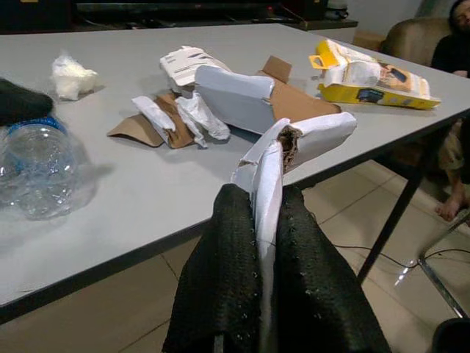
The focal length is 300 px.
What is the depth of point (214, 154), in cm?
31.1
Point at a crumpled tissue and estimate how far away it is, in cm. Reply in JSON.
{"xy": [71, 76], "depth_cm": 38.2}
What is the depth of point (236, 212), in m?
0.071
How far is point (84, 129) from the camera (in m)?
0.332
